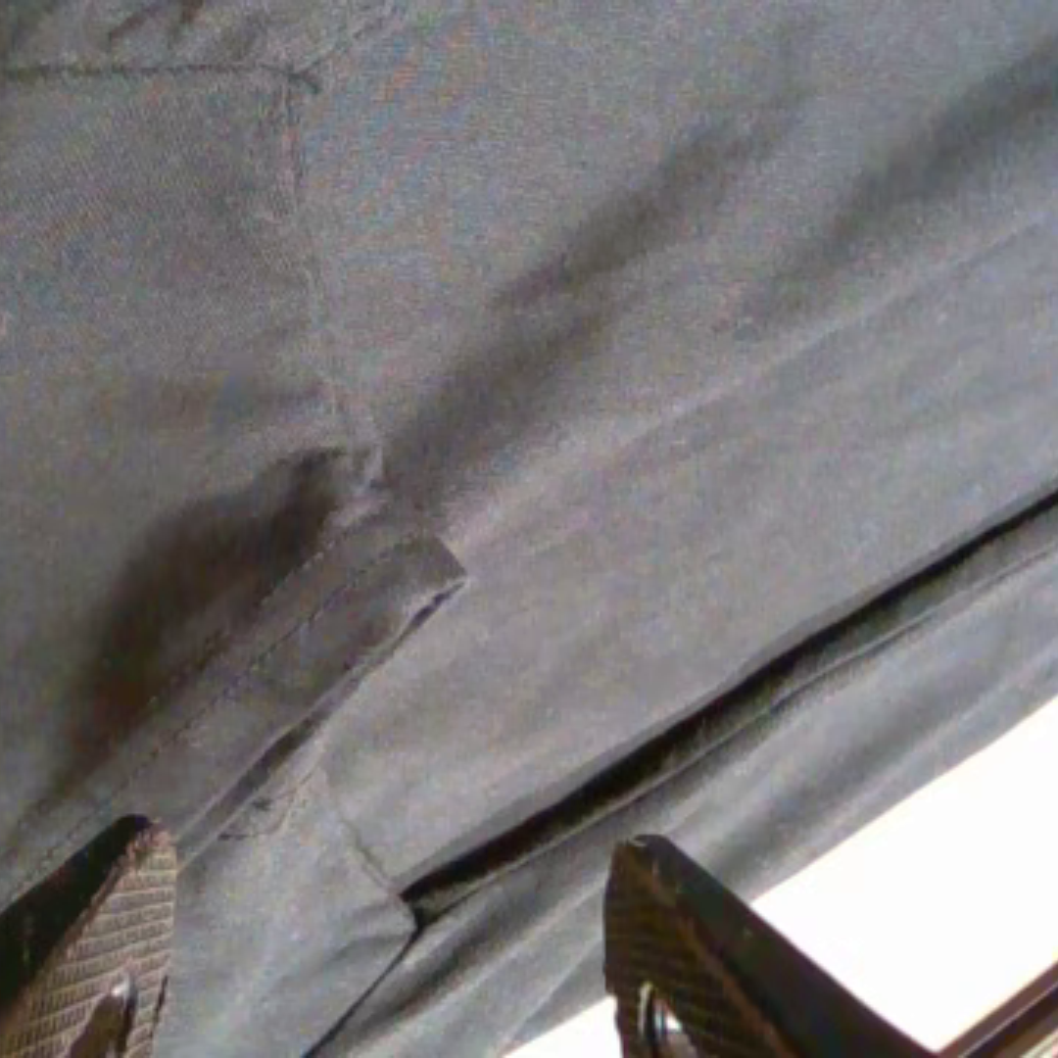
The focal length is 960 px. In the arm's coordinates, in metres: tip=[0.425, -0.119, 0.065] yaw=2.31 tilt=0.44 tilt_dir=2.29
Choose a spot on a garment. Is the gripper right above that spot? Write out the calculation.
Garment: pixel (430, 439)
Going straight down, the gripper lands at: (202, 555)
Offset right in the image ≈ 0.041 m
Offset up in the image ≈ 0.014 m
Image right, in the arm's axes = (cos(yaw), sin(yaw)) = (cos(2.31), sin(2.31)) = (-0.674, 0.739)
Image up, in the arm's axes = (-sin(yaw), cos(yaw)) = (-0.739, -0.674)
Move = offset right × image right + offset up × image up = 0.041 × (-0.674, 0.739) + 0.014 × (-0.739, -0.674) = (-0.038, 0.021) m
New position = tip + move = (0.425, -0.119) + (-0.038, 0.021) = (0.387, -0.098) m
Distance to move = √((-0.038)² + 0.021²) = 0.043 m
Lined up (within 0.02 m)? 0.043 ≥ 0.02, so no
